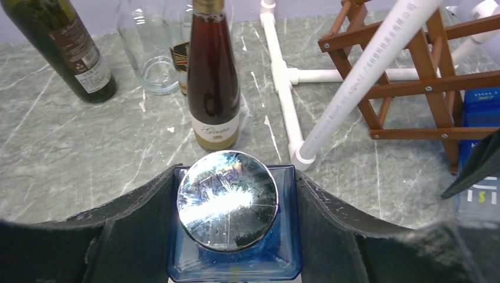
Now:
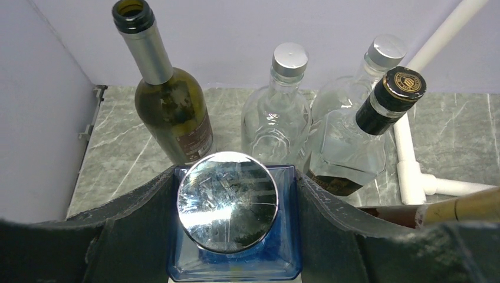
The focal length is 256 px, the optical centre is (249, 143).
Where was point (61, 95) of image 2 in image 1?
out of view
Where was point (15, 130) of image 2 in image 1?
out of view
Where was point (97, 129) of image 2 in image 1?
out of view
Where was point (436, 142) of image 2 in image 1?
[302, 50]
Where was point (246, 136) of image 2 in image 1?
[124, 44]
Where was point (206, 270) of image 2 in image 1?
moved
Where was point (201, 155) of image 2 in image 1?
[89, 66]
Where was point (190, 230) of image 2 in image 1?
moved
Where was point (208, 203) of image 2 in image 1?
moved
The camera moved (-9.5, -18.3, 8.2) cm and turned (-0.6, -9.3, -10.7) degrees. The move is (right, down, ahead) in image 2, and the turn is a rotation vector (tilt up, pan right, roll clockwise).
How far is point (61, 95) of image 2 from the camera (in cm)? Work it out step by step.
In image 1: out of view, so can't triangulate
Depth ≈ 42.4 cm
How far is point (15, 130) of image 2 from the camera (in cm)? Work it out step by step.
In image 1: out of view, so can't triangulate
Depth ≈ 33.7 cm
